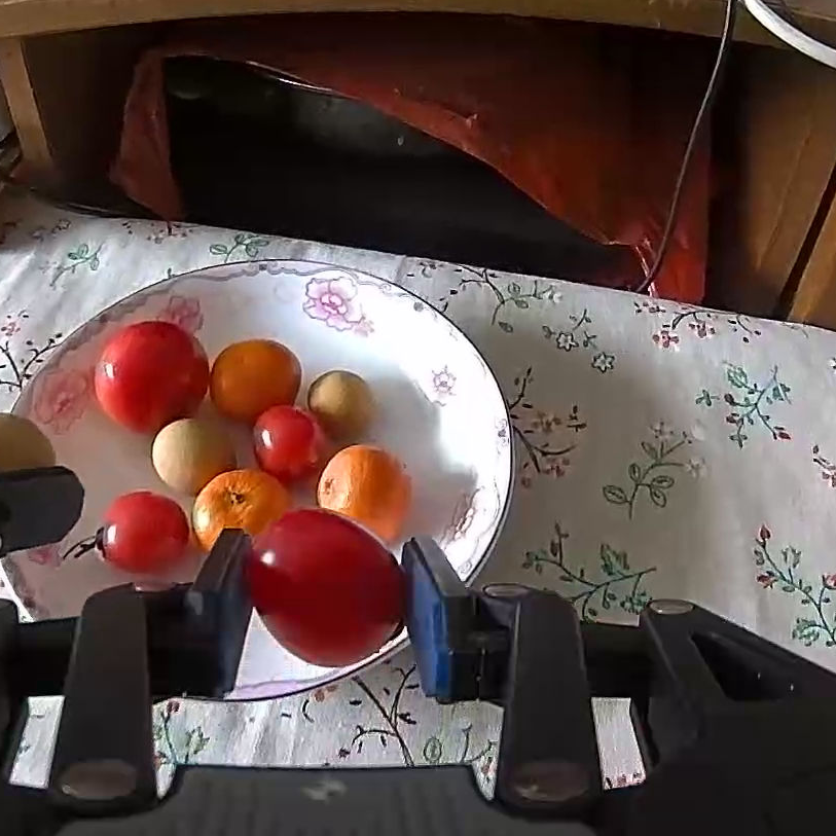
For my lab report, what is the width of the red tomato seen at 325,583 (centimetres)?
2.5 cm.
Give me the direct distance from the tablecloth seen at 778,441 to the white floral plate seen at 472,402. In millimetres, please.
131 mm.
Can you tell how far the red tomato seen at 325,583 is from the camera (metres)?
0.128 m.
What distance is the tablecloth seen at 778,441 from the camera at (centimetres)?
26.9 cm.
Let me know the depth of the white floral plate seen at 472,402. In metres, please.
0.270 m.
